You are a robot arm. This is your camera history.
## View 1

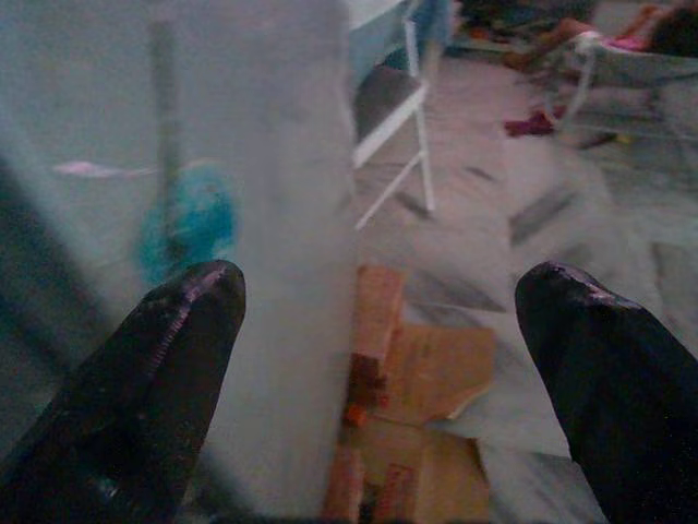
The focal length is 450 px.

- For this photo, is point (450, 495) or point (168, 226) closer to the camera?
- point (168, 226)
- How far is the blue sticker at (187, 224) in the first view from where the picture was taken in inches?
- 6.7 inches
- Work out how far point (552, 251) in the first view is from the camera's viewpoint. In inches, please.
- 45.2 inches
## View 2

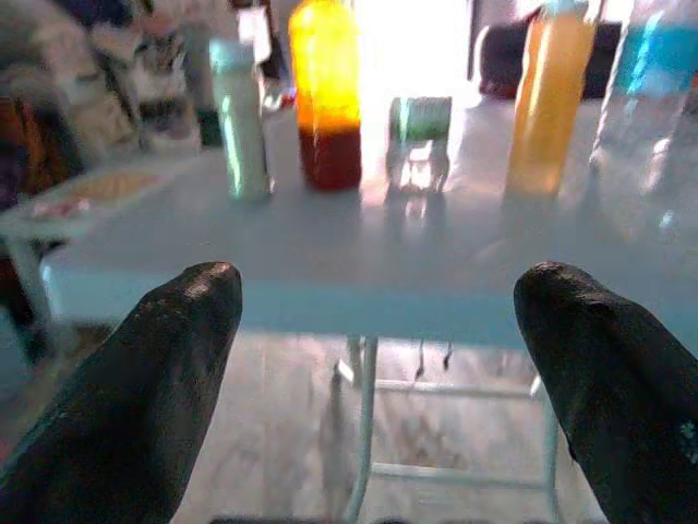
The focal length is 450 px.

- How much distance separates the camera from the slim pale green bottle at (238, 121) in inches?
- 14.8 inches
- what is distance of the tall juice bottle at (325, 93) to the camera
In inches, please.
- 14.7 inches
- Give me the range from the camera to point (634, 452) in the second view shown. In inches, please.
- 2.5 inches
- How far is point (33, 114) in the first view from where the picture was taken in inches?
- 4.3 inches
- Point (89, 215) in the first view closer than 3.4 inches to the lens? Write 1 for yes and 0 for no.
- 0
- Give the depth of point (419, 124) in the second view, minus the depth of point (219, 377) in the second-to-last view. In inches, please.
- 11.9 inches
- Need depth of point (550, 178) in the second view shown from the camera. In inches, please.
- 16.0 inches
